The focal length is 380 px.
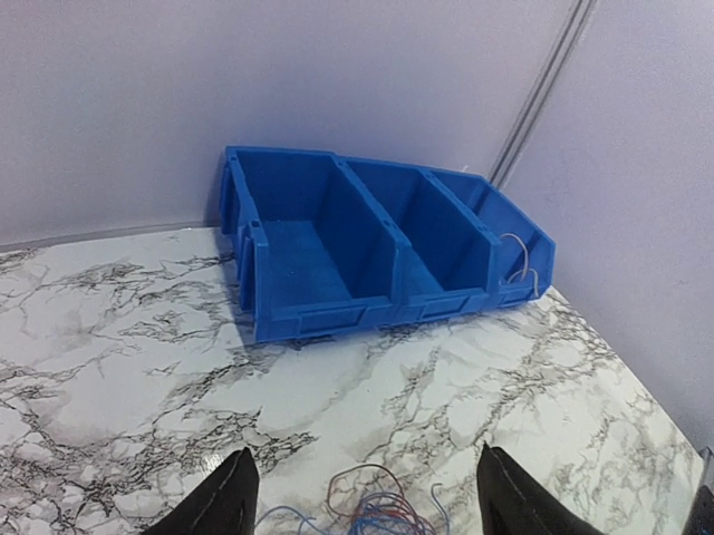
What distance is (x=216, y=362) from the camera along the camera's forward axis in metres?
0.338

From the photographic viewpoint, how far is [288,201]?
0.514 meters

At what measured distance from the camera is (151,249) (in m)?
0.417

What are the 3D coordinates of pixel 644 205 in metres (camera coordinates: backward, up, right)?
(-0.549, 0.127, 0.511)

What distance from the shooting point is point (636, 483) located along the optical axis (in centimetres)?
35.8

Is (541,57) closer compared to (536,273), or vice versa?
(536,273)

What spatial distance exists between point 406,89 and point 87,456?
1.963 feet

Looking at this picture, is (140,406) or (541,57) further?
(541,57)

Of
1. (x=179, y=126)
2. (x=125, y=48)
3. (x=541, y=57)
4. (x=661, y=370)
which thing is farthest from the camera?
(x=541, y=57)

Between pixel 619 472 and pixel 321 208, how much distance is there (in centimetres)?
55.0

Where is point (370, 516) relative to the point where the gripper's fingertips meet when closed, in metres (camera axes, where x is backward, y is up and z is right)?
(-0.177, -0.148, 0.005)

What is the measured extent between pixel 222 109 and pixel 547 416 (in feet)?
1.818

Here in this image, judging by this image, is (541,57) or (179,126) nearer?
(179,126)

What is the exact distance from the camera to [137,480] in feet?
0.745

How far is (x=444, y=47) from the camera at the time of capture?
19.65 inches

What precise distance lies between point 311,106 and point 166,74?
0.651ft

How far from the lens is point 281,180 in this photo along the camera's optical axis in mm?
487

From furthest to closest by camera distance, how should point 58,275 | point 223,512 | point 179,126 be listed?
point 179,126, point 58,275, point 223,512

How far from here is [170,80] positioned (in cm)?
34.9

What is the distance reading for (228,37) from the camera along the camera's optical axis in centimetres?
34.9

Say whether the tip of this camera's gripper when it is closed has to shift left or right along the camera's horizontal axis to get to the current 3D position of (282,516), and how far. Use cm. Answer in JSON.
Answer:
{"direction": "left", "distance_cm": 6.5}

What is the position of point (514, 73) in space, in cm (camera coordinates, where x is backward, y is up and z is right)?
(-60.7, 38.4, 28.7)

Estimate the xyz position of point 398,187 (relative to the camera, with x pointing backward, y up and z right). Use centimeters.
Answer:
(-58.1, 13.7, 5.5)

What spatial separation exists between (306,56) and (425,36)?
0.615 ft

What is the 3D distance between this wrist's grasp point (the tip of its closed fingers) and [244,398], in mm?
260

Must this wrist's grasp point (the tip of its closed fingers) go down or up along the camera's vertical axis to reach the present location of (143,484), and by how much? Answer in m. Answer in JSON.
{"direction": "down", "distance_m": 0.110}

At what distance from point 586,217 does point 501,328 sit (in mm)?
331
